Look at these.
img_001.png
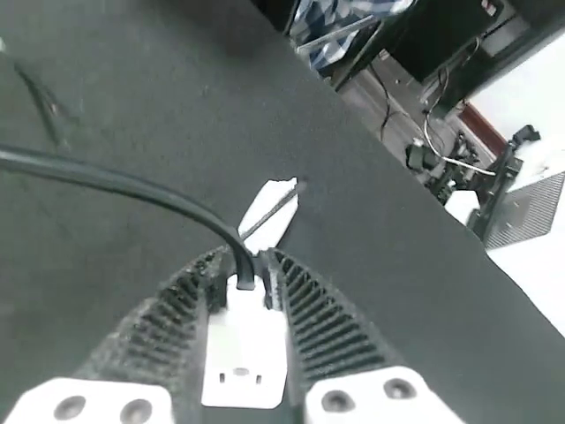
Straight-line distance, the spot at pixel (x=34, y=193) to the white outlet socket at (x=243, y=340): 0.225 meters.
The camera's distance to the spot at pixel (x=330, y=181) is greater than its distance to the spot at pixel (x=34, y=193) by 0.100 meters.
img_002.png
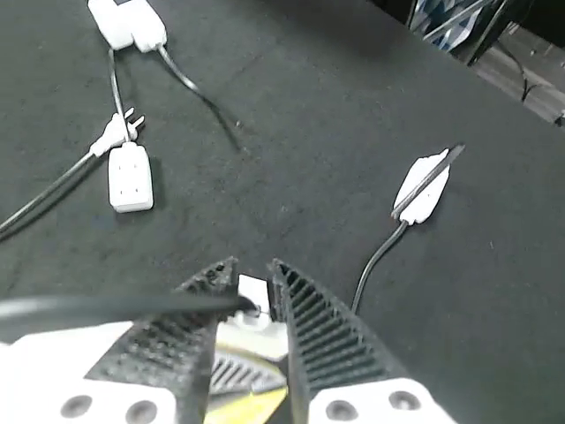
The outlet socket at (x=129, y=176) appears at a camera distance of 0.322 meters.
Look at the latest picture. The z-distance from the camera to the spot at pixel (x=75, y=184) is 0.339 meters.
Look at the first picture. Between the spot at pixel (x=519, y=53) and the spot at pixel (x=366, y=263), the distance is 1.300 meters.
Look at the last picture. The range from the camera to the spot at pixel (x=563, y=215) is 0.353 meters.
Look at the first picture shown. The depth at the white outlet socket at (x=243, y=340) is 0.120 meters.
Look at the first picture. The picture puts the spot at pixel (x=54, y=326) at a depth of 0.251 meters.
